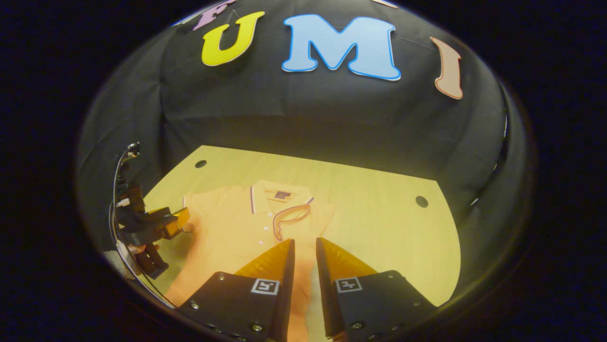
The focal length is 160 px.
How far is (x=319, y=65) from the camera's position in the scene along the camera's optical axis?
353 mm

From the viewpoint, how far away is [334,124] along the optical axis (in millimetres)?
469

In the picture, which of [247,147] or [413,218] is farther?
[247,147]

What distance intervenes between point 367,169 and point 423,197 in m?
0.25

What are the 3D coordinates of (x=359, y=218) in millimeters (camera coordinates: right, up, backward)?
(144, -129, -367)

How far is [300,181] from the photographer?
1.571 ft

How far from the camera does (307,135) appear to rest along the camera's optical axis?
20.52 inches

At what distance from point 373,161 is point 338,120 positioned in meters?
0.22

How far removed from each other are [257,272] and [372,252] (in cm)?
29.9

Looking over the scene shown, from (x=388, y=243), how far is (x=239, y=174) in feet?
1.68

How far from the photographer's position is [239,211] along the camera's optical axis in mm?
356

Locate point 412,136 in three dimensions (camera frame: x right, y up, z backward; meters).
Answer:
(0.370, 0.148, -0.408)

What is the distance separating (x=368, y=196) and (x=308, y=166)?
240 millimetres

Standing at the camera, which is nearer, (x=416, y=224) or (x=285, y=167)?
(x=416, y=224)

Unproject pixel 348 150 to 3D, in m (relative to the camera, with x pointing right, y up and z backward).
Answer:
(0.156, 0.099, -0.520)

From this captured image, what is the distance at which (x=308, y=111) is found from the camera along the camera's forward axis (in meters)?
0.46

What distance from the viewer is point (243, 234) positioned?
11.74 inches

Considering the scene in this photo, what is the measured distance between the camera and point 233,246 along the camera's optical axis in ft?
0.88

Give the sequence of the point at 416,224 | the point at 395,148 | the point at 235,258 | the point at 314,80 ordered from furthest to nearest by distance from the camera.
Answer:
the point at 395,148, the point at 314,80, the point at 416,224, the point at 235,258

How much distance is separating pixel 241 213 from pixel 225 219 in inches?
1.79

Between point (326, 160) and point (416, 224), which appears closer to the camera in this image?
point (416, 224)

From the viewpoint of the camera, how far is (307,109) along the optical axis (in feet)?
1.50

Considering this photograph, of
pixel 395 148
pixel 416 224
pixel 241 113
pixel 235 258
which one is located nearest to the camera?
pixel 235 258
